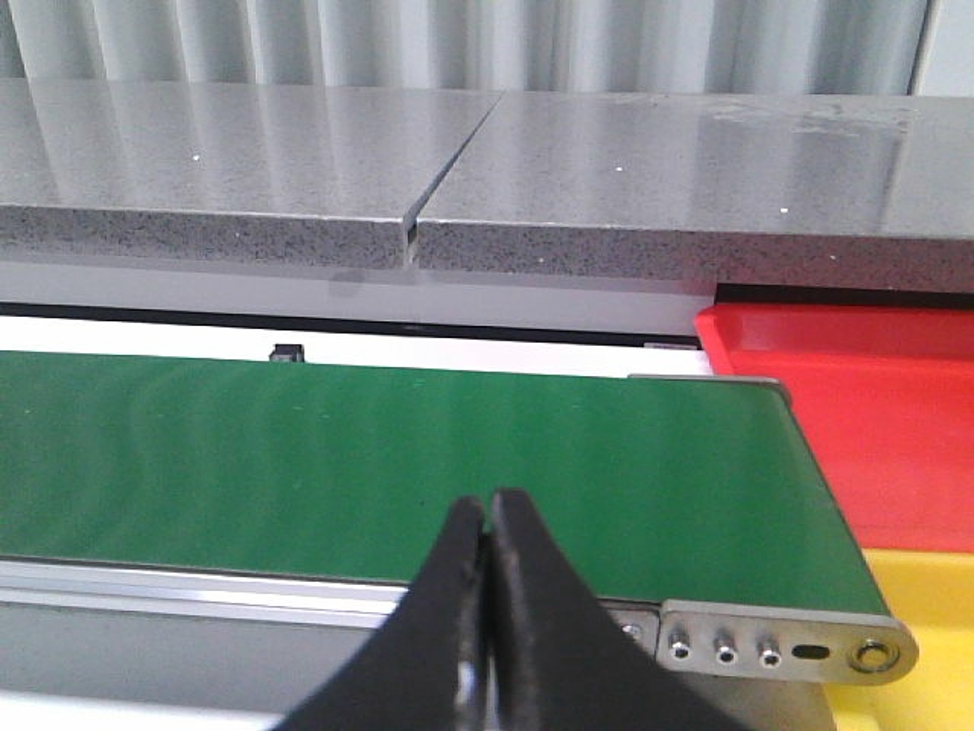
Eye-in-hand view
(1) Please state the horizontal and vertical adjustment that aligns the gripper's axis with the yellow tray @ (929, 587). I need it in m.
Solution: Move the gripper 0.187 m right and 0.138 m down.
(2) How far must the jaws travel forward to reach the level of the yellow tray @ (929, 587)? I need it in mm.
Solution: Still 170 mm.
